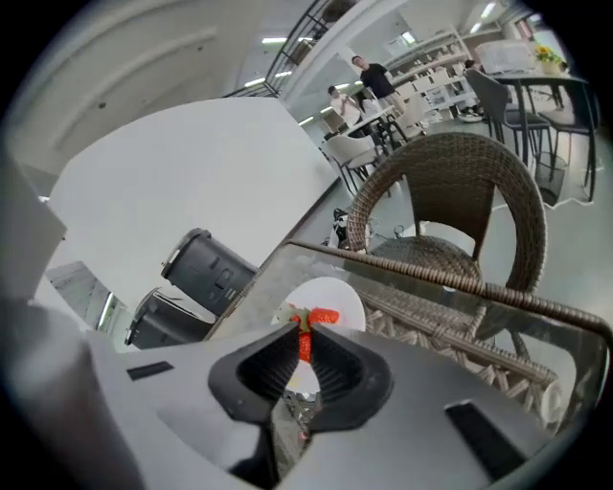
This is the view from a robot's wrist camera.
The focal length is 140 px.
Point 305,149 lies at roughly 2.157 m from the camera.
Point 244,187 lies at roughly 1.705 m from the camera.
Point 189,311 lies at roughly 1.208 m from the camera.
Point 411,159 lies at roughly 0.334 m from the camera.
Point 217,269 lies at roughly 1.095 m from the camera.
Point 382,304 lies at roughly 0.147 m from the camera.
